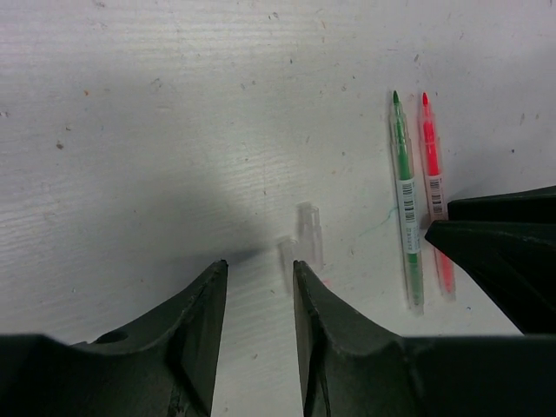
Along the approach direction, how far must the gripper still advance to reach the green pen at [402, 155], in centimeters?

roughly 5.9 centimetres

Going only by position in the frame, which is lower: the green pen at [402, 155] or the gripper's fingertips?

the gripper's fingertips

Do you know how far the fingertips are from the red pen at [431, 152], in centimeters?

roughly 11.5 centimetres

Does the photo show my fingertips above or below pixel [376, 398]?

above

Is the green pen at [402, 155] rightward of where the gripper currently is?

yes

